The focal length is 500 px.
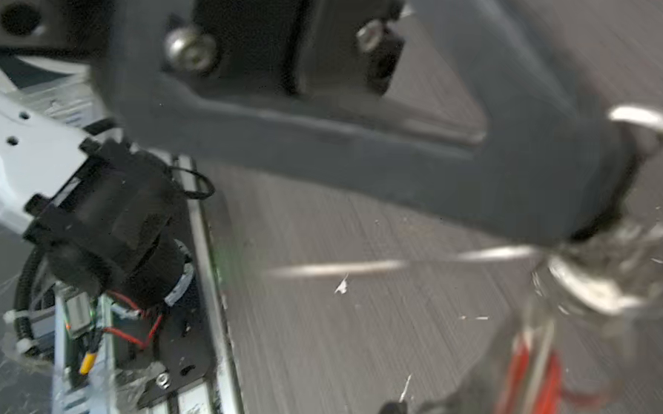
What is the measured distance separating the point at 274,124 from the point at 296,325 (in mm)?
396

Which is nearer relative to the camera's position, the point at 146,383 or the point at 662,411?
the point at 662,411

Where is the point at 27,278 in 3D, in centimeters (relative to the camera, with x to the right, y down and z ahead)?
(-25.6, 5.3, 52.5)

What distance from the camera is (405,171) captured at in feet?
0.23

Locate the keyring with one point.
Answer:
(617,285)

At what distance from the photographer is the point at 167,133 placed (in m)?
0.09

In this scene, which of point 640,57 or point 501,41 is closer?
point 501,41

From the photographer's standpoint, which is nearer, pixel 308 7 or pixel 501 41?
pixel 501 41

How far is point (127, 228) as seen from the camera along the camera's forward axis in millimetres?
391

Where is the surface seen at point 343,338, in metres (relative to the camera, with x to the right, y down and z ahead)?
(0.015, 0.102, 0.448)

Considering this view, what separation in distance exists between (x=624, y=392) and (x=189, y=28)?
1.385 feet

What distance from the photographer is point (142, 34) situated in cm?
8.8

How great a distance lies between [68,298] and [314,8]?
1.436ft

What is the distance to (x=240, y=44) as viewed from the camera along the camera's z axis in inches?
3.45

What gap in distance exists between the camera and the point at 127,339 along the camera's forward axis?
0.46m

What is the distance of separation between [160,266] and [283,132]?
0.40 meters

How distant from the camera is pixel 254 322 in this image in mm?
473

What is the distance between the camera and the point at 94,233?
38.2 centimetres
